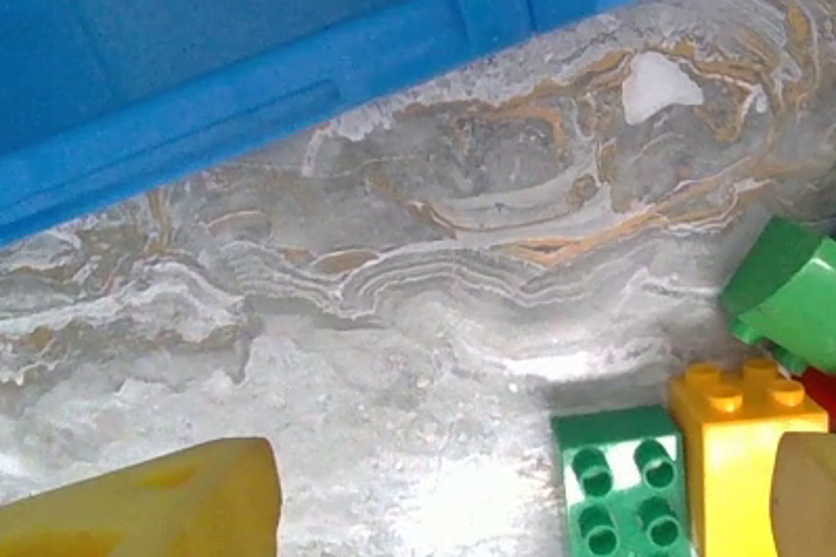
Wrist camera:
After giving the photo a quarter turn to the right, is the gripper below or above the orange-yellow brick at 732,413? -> above
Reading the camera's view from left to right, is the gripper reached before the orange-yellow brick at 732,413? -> yes
